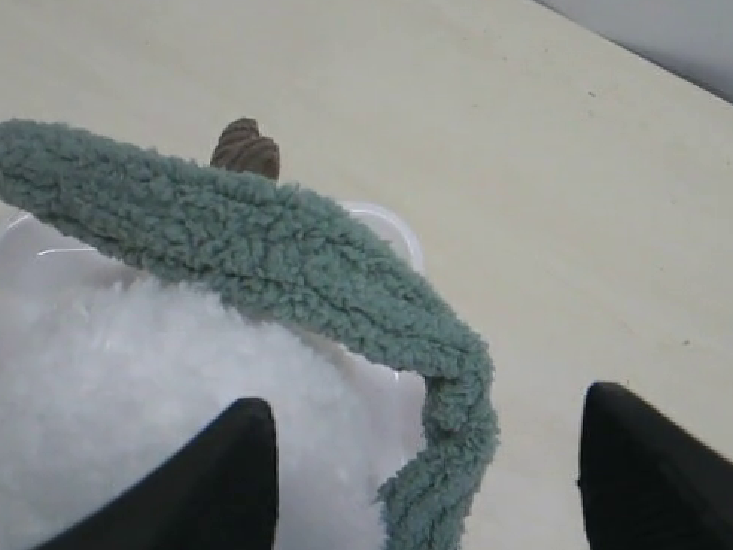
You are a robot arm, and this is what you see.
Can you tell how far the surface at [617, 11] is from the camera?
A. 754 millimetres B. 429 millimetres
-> B
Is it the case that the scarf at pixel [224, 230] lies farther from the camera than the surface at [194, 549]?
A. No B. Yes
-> B
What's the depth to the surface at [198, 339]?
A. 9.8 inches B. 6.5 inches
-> B
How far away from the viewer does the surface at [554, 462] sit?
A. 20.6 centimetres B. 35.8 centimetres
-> B
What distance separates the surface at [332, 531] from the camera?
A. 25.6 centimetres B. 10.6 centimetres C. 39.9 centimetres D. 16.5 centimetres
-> D
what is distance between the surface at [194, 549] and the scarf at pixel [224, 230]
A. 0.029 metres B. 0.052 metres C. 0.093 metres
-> C
